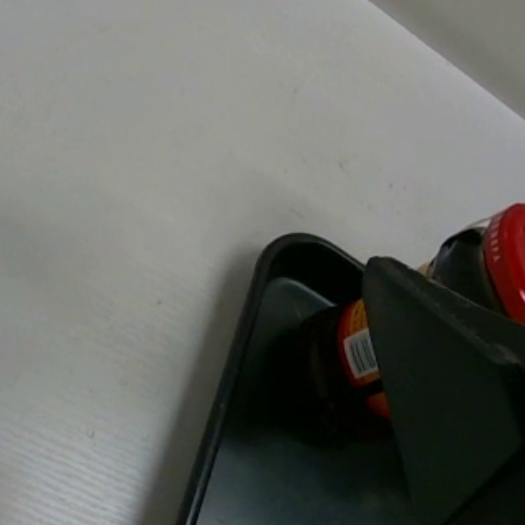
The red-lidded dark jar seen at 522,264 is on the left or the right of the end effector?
Right
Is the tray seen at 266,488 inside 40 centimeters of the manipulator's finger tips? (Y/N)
Y
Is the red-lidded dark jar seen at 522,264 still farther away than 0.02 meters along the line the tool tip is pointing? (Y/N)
Y
